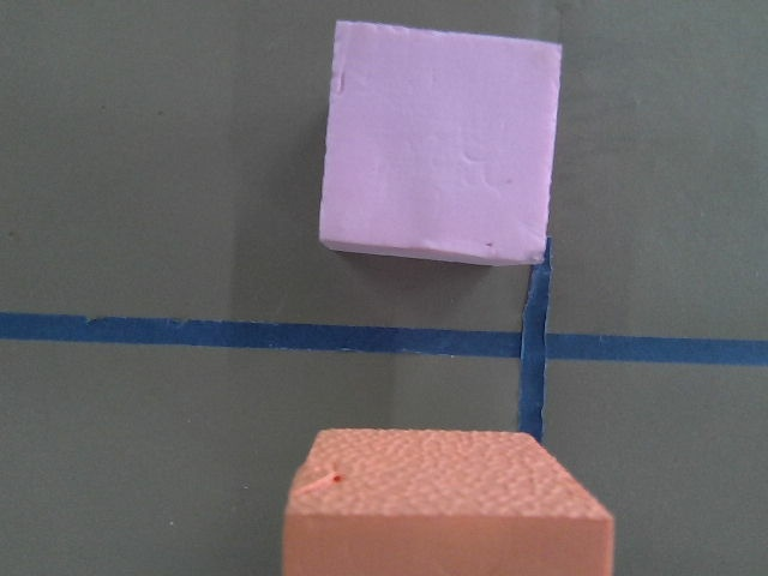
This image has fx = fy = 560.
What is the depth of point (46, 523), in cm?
19.9
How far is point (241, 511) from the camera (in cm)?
20.3
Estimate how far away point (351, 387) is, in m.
0.204
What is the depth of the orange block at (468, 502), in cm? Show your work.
Actual size ≈ 4.9 cm
Endpoints: (288, 502), (598, 502)
Size in the image = 598 - 288 = 310 px
Distance from the camera = focal length * actual size / size in the image = 560 * 4.9 / 310 = 8.9 cm
